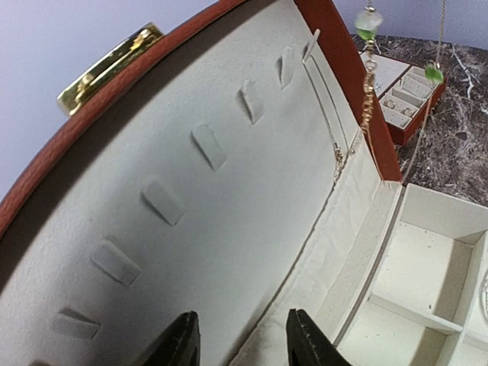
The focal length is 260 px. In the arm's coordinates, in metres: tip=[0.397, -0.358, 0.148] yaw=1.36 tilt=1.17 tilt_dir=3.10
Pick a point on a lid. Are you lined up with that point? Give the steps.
Lid: pixel (209, 184)
Going straight down, the gripper lands at: (271, 334)
Error right in the picture ≈ 0.003 m
Error up in the picture ≈ 0.039 m
Picture right, in the arm's axes = (cos(yaw), sin(yaw)) = (cos(1.36), sin(1.36)) = (0.209, 0.978)
Picture up, in the arm's axes = (-sin(yaw), cos(yaw)) = (-0.978, 0.209)
Move = error right × picture right + error up × picture up = 0.003 × (0.209, 0.978) + 0.039 × (-0.978, 0.209) = (-0.038, 0.011) m
Goal = tip + move = (0.397, -0.358) + (-0.038, 0.011) = (0.359, -0.347) m
Length of the move = √((-0.038)² + 0.011²) = 0.040 m
Lined up (within 0.02 m)? 0.040 ≥ 0.02, so no
